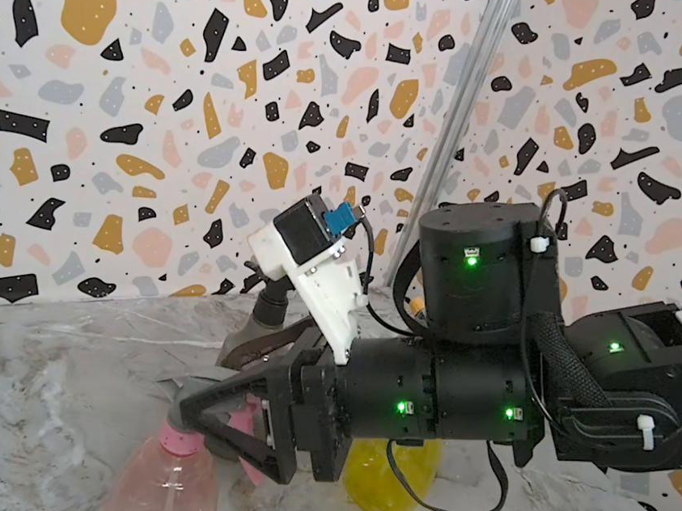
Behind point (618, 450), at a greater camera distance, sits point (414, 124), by 26 inches.
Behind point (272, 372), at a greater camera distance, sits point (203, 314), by 17 inches.
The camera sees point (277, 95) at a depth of 29 inches.
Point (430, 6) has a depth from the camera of 33 inches.
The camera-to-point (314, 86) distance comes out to 30 inches.
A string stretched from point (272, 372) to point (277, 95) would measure 20 inches.
